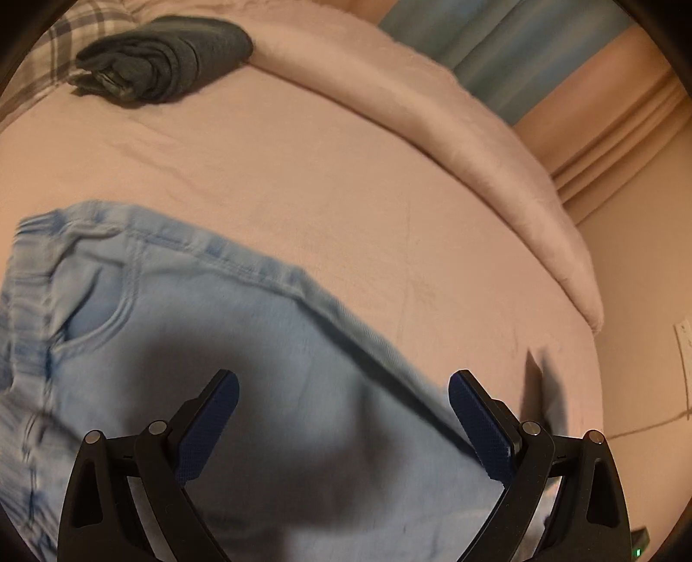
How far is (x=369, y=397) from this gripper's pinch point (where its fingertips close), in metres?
0.047

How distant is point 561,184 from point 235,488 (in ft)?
5.025

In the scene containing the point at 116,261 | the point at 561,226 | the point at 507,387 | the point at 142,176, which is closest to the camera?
the point at 116,261

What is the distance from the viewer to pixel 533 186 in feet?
1.655

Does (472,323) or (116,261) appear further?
(472,323)

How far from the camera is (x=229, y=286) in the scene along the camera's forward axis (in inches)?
5.66

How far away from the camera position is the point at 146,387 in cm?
10.2

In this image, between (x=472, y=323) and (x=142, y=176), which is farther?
(x=472, y=323)

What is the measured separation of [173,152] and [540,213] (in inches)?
24.22

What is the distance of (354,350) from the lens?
167 millimetres

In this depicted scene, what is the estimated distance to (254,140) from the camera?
226mm

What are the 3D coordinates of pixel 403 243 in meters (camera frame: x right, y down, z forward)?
(0.058, -0.052, 0.259)

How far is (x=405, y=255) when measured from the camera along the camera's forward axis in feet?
0.824

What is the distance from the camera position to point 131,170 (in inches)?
5.82

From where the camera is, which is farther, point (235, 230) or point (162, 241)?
point (235, 230)

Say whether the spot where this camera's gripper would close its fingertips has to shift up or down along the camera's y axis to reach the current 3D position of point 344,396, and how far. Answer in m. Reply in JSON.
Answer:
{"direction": "down", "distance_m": 0.027}

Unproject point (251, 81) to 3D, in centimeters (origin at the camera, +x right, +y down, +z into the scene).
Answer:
(-13.6, -31.2, 27.8)

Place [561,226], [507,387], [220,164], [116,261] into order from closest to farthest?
[116,261]
[220,164]
[507,387]
[561,226]

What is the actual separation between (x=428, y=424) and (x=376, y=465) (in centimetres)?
5.2

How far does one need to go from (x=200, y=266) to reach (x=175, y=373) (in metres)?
0.061

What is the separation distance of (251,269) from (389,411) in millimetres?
127

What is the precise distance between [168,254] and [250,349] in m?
0.071

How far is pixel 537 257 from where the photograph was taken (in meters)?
0.477

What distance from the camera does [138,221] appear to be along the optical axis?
0.360ft

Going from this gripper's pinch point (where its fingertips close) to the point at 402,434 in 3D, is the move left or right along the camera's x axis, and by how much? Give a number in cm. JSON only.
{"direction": "right", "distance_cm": 3.9}

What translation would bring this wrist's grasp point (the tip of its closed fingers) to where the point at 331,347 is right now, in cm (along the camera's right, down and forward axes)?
(-0.9, -0.3, 3.1)

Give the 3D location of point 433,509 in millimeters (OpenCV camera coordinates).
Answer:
(65, 159, 142)
